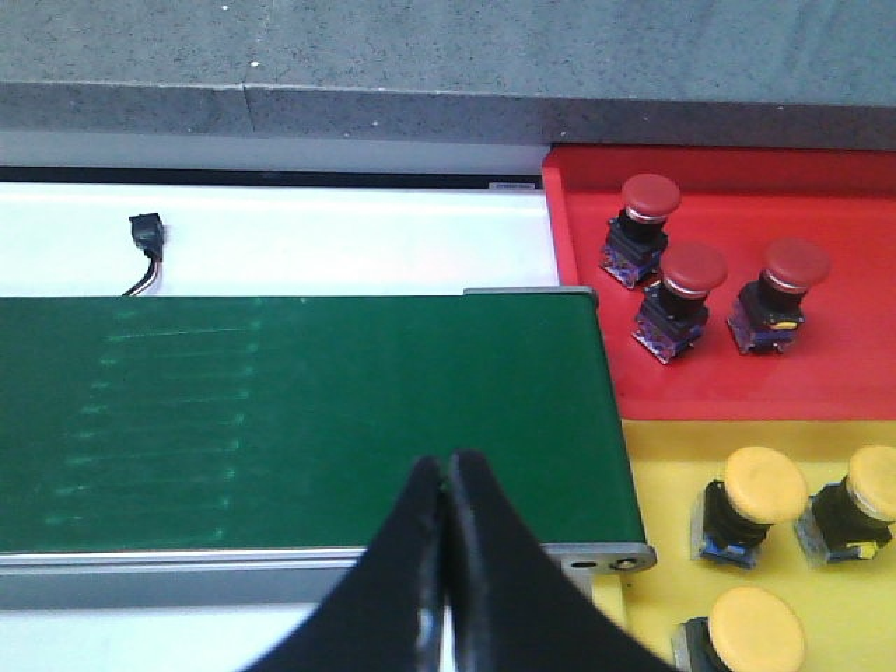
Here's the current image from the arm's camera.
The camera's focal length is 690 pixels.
[request] How far must the fingertips go to be at the yellow button at (758, 636)? I need it in centimeters. A rough figure will do. Just the number.
[reply] 22
[request] how much to nudge the hand left or right for the red-capped button at (651, 195)
I need it in centimeters. A rough figure will do. Just the number. Use signs: + is right.
[reply] 13
[request] Say the depth of the red button at (695, 269). I need it in centimeters. A rough figure will do. Just the number.
[reply] 40
[request] is the red button at (695, 269) on the gripper's right side
[reply] Yes
[request] tcp to the red-capped button at (651, 195) along the approach axis, how far
I need it in centimeters. A rough figure will do. Just the number.
[reply] 35
